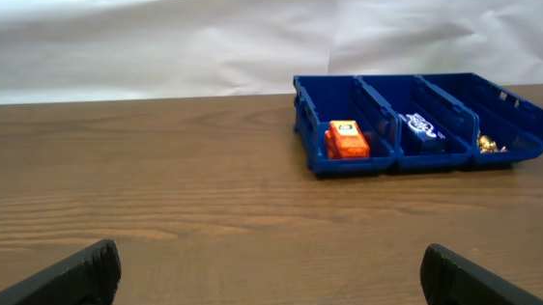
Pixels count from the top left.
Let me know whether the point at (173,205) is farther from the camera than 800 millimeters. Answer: No.
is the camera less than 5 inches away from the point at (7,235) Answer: No.
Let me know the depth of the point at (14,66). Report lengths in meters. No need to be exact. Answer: ~0.52 meters.
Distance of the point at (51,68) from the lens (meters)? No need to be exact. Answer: ~0.53 meters.
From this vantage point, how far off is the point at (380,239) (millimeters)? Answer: ~319 millimeters.
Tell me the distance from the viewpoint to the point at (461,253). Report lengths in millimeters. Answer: ~308 millimeters.
